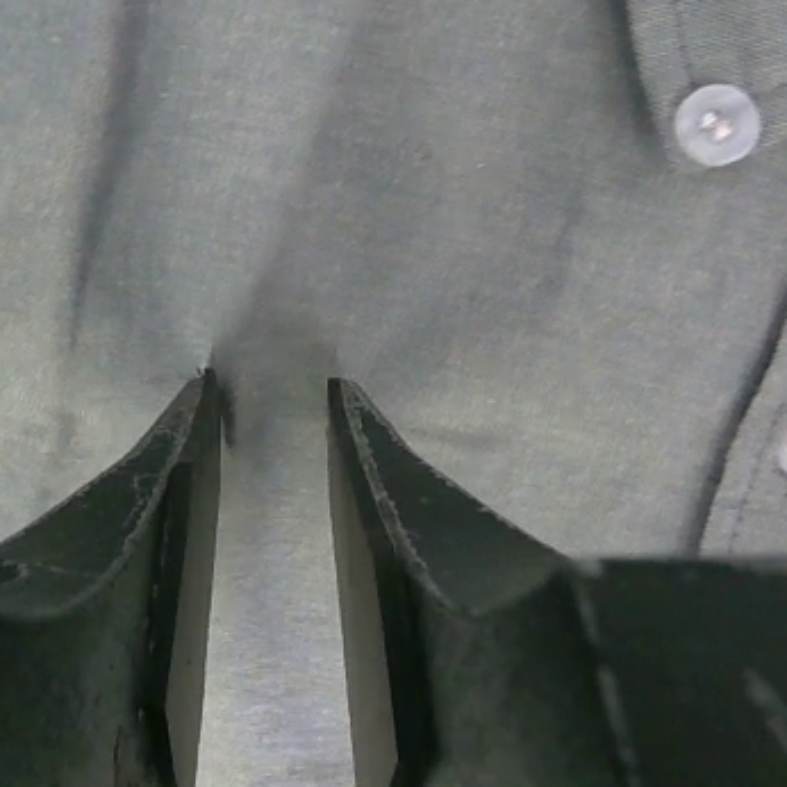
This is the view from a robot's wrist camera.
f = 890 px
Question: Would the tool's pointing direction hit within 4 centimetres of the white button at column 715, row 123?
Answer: nope

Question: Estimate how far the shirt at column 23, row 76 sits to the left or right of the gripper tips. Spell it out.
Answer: four centimetres to the left

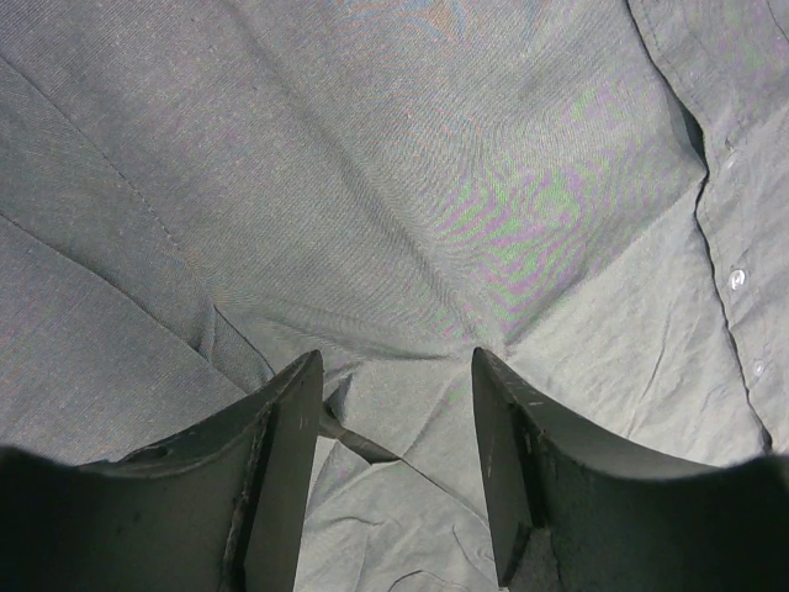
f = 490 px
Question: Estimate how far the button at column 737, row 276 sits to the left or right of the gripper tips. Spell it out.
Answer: twenty centimetres to the right

